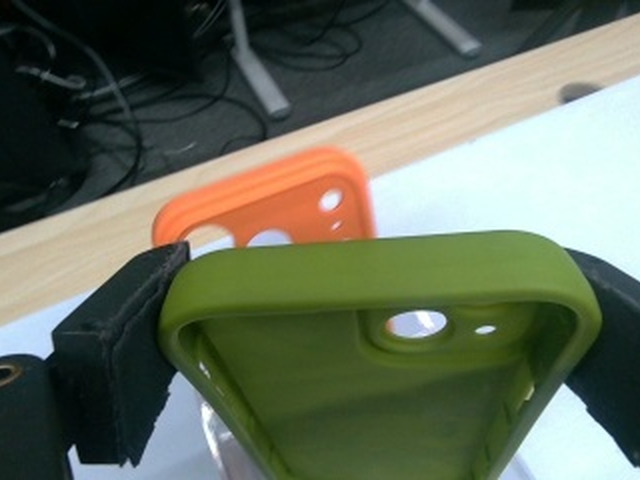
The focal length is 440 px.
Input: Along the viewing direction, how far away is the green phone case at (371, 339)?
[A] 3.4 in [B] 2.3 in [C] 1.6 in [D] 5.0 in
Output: A
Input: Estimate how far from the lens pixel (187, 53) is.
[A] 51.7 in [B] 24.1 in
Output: A
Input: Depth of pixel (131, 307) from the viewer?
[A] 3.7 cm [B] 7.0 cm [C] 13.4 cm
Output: B
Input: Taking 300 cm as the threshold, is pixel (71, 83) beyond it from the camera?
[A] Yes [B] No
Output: B
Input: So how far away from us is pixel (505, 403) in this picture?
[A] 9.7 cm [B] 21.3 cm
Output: A
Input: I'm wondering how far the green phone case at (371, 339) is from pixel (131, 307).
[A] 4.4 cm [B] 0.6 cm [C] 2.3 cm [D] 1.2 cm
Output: A
